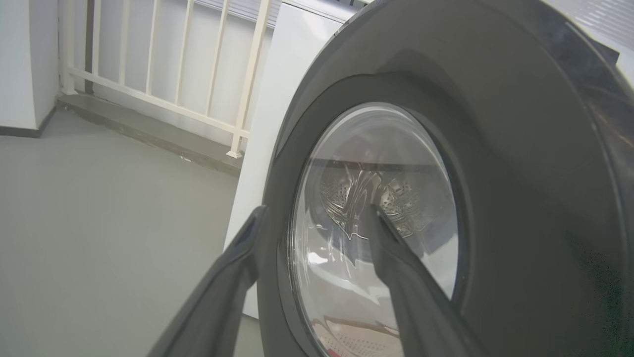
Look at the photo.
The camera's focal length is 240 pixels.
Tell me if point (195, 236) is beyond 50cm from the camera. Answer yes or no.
yes
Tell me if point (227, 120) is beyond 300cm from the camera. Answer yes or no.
no
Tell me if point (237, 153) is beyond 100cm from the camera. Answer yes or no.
yes
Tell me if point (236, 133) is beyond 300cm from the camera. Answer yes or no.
no
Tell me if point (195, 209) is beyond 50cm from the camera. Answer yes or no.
yes
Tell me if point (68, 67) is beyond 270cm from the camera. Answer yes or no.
no
